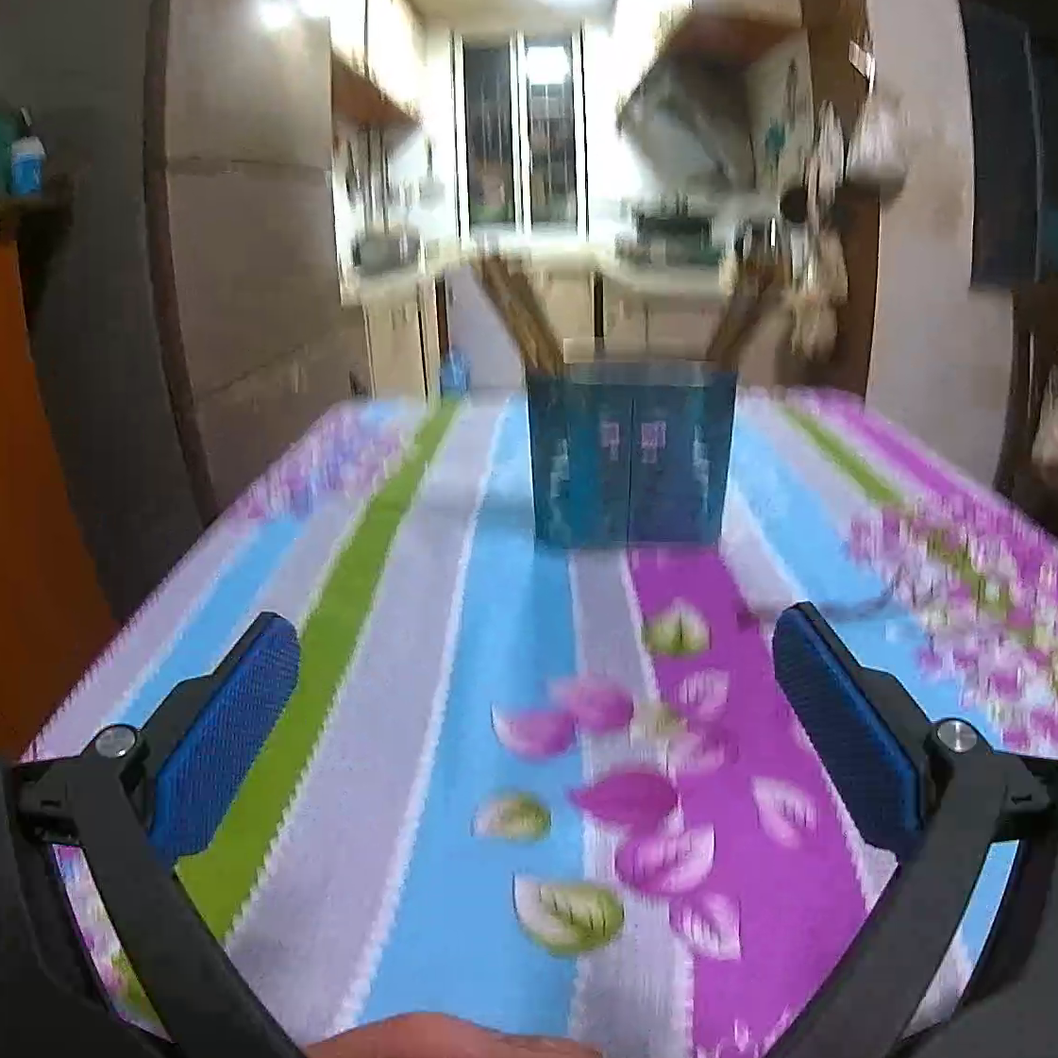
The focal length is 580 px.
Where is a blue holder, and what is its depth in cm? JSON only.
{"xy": [633, 453], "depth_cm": 40.7}
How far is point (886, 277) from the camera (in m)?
1.26
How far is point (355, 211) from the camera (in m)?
2.93
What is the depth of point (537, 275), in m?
2.93
